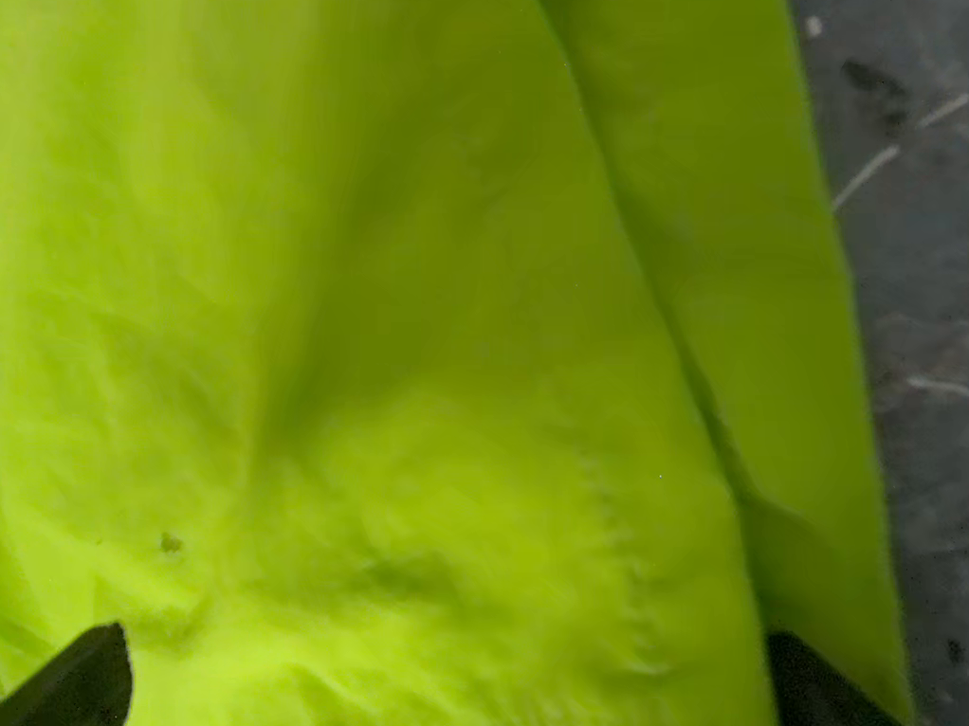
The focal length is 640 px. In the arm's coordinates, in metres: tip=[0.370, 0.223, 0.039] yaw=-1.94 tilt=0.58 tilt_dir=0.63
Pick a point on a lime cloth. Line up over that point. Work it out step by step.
Lime cloth: pixel (264, 65)
Where the gripper would land: (501, 571)
Gap right in the picture: about -0.045 m
Gap up in the picture: about 0.086 m
Picture right, in the arm's axes = (cos(yaw), sin(yaw)) = (cos(-1.94), sin(-1.94)) = (-0.361, -0.933)
Picture up, in the arm's axes = (-sin(yaw), cos(yaw)) = (0.933, -0.361)
Move = gap right * picture right + gap up * picture up = -0.045 * (-0.361, -0.933) + 0.086 * (0.933, -0.361) = (0.096, 0.011) m
New position = tip + move = (0.370, 0.223) + (0.096, 0.011) = (0.466, 0.234) m
Length of the move = sqrt(0.096^2 + 0.011^2) = 0.097 m
Already lined up (within 0.02 m)? 0.097 >= 0.02, so no
